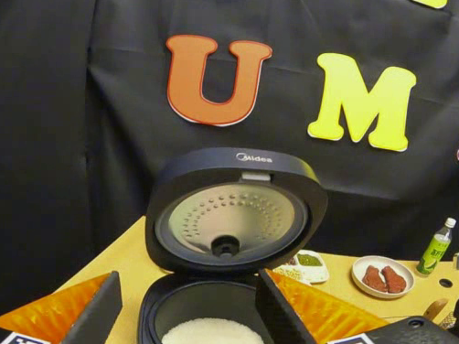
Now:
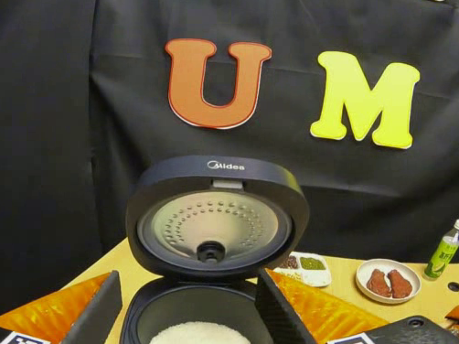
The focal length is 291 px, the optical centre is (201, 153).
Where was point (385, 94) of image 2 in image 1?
[382, 97]
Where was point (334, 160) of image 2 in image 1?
[330, 161]
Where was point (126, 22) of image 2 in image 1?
[127, 16]
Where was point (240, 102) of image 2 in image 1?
[239, 99]
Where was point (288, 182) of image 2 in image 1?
[311, 175]
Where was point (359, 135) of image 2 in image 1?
[356, 137]
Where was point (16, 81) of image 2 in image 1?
[13, 72]
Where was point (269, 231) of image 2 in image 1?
[284, 224]
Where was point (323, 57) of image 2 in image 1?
[322, 58]
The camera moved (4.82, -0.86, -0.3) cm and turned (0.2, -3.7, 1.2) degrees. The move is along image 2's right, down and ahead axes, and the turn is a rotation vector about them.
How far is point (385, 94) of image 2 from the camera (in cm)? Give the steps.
Match in image 1: (382, 97)
Lens distortion: too large to triangulate
Depth by eye ≈ 72.5 cm
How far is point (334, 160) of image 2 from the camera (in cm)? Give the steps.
Match in image 1: (330, 161)
Lens distortion: too large to triangulate
Depth by eye ≈ 80.5 cm
